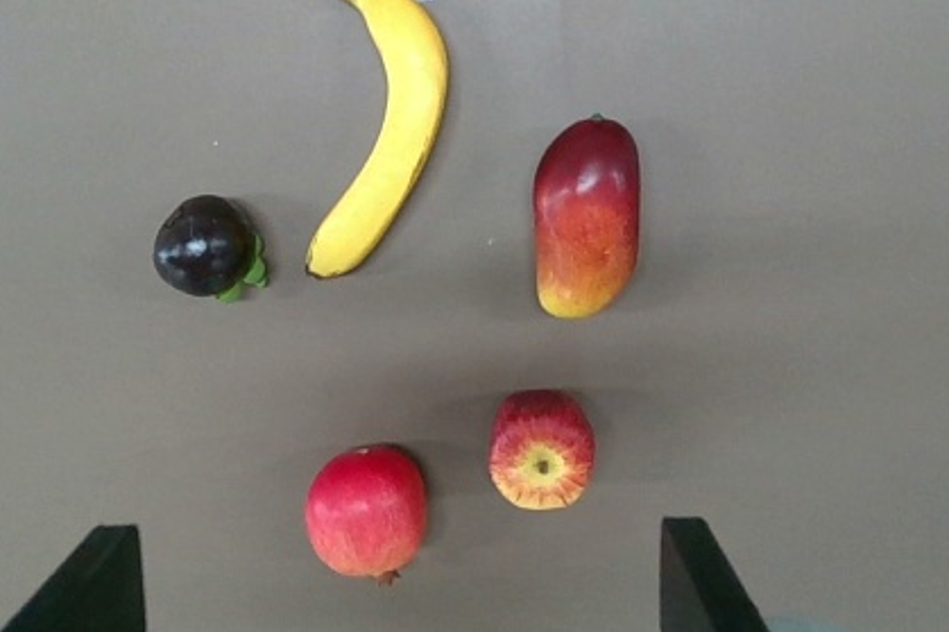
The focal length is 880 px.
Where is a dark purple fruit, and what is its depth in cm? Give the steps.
Position in the image: (207, 245)
Edges: (155, 248), (261, 248)
Size in the image = 261 - 155 = 106 px
Physical size ≈ 6.3 cm
Distance from the camera = focal length * physical size / size in the image = 880 * 6.3 / 106 = 52.3 cm
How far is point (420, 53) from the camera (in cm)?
51.9
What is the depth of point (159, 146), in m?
0.572
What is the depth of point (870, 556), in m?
0.574
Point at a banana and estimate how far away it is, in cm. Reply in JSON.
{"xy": [402, 28], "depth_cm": 52.0}
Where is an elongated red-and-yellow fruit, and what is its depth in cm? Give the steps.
Position in the image: (587, 175)
Edges: (586, 118), (586, 316)
Size in the image = 316 - 118 = 198 px
Physical size ≈ 11.6 cm
Distance from the camera = focal length * physical size / size in the image = 880 * 11.6 / 198 = 51.6 cm
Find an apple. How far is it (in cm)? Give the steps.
Position in the image: (542, 438)
Edges: (542, 390), (542, 508)
Size in the image = 508 - 390 = 118 px
Physical size ≈ 7.0 cm
Distance from the camera = focal length * physical size / size in the image = 880 * 7.0 / 118 = 52.2 cm
